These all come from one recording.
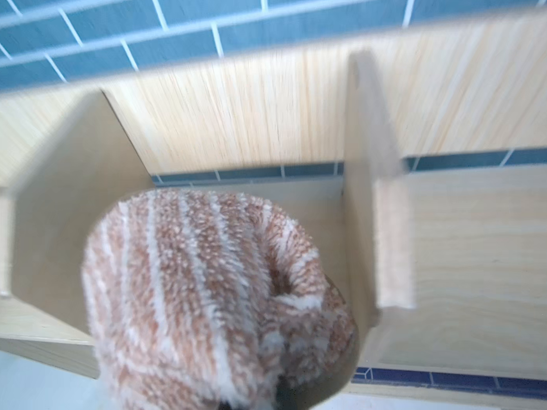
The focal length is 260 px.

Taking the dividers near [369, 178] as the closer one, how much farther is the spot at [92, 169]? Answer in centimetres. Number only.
6.1
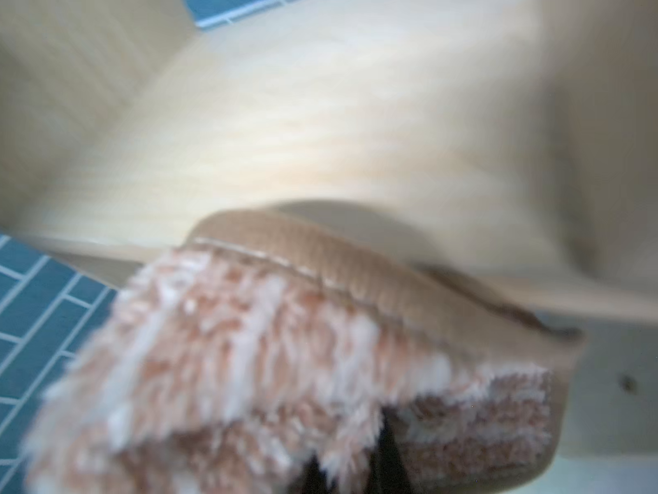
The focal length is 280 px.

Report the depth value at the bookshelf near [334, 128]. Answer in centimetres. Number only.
8.0
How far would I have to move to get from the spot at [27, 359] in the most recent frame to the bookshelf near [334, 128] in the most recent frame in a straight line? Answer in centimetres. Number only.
57.5
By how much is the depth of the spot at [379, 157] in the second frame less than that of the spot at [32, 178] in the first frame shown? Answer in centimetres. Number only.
5.9
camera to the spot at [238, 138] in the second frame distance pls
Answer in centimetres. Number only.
9.2
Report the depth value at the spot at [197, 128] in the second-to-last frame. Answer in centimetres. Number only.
20.8
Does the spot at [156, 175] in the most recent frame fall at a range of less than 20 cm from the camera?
Yes
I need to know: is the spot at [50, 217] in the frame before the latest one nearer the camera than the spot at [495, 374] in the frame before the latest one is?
Yes
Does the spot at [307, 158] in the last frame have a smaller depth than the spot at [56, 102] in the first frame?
Yes
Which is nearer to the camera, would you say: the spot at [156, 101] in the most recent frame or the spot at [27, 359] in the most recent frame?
spot at [156, 101] in the most recent frame
